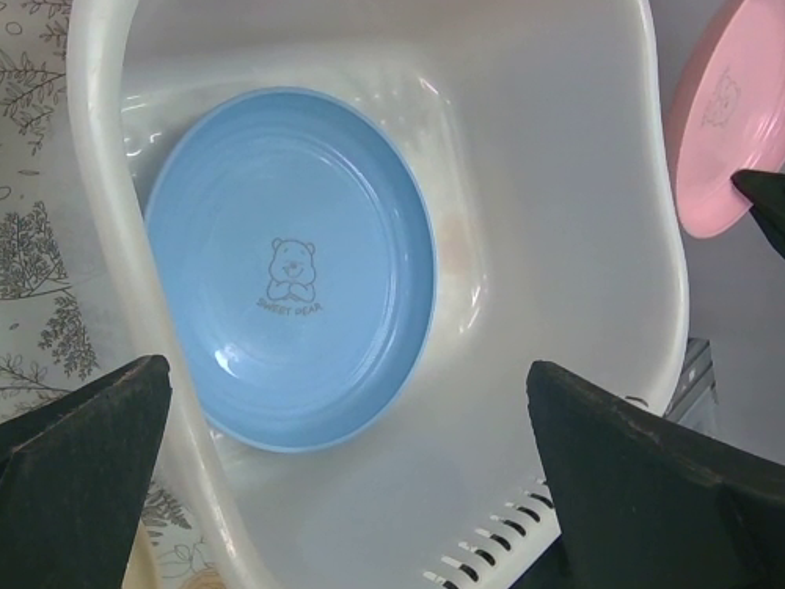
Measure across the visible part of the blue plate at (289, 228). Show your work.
True size ≈ 20.1 cm
Edges: (247, 94), (351, 436)
Apparent size = √((351 - 247)² + (436 - 94)²) = 357 px
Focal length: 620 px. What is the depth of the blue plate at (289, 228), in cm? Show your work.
Depth = focal length × true size / apparent size = 620 × 20.1 / 357 = 34.9 cm
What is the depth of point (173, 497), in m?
0.321
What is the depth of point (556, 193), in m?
0.418
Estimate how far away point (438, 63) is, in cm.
42.4
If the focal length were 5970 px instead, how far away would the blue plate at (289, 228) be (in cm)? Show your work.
Depth = focal length × true size / apparent size = 5970 × 20.1 / 357 = 336.1 cm
